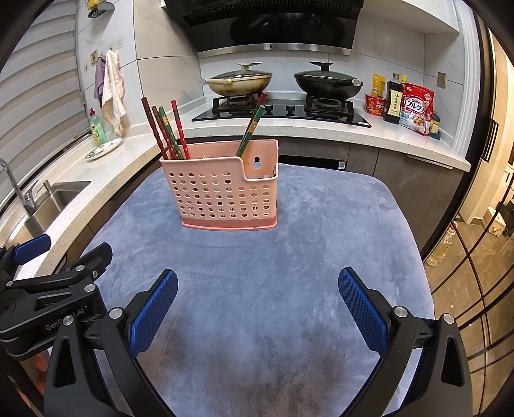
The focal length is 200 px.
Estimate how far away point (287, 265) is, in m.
0.301
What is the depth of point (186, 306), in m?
0.251
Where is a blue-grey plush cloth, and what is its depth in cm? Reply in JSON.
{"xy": [257, 333], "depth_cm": 22.3}
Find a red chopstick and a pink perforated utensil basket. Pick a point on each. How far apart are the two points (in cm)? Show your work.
Red chopstick: at (143, 100), depth: about 22.2 cm
Pink perforated utensil basket: at (220, 191), depth: about 30.6 cm
Offset in the image plane: about 17.3 cm
Depth offset = 30.6 - 22.2 = 8.4 cm
Straight-line distance = sqrt(offset in the image plane^2 + depth offset^2) = sqrt(17.3^2 + 8.4^2) = 19.2 cm
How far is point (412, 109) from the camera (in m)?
0.651
